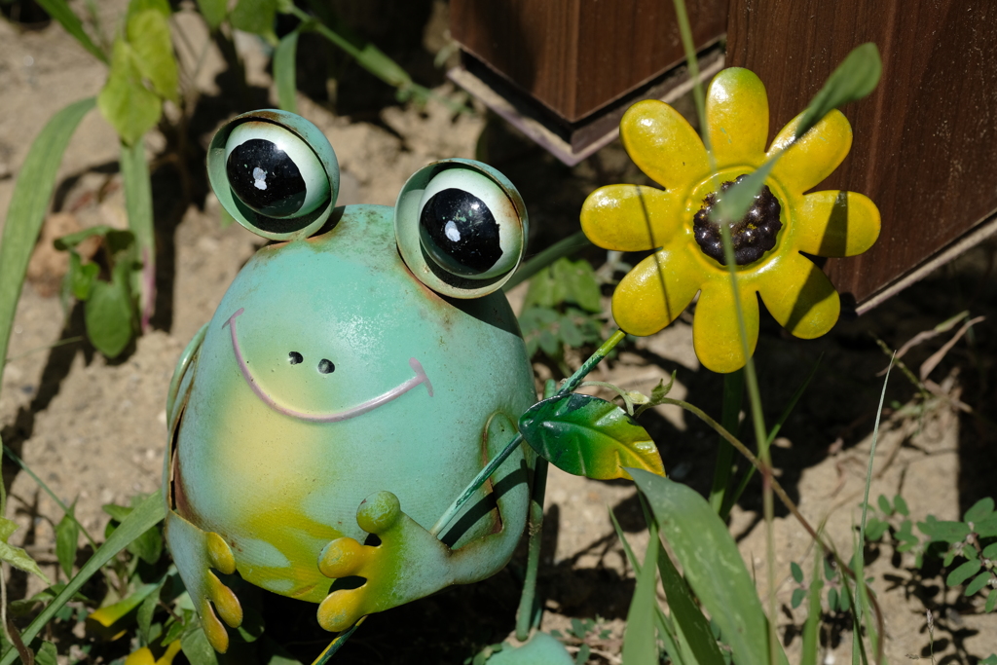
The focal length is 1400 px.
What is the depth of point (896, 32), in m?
0.471
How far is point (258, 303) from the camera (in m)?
0.459
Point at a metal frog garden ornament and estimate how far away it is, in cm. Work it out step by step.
Pixel: (347, 386)
Edge pixels: (319, 621), (419, 170)
Apparent size = sqrt((419 - 319)^2 + (621 - 170)^2) = 462 px
True size: about 15.0 cm
Distance = focal length * true size / apparent size = 1400 * 15.0 / 462 = 45.5 cm
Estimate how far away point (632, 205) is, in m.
0.460
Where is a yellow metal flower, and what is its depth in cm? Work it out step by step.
Pixel: (752, 236)
Edge pixels: (593, 241), (868, 200)
Apparent size = sqrt((868 - 593)^2 + (241 - 200)^2) = 278 px
True size: about 9.2 cm
Distance = focal length * true size / apparent size = 1400 * 9.2 / 278 = 46.3 cm
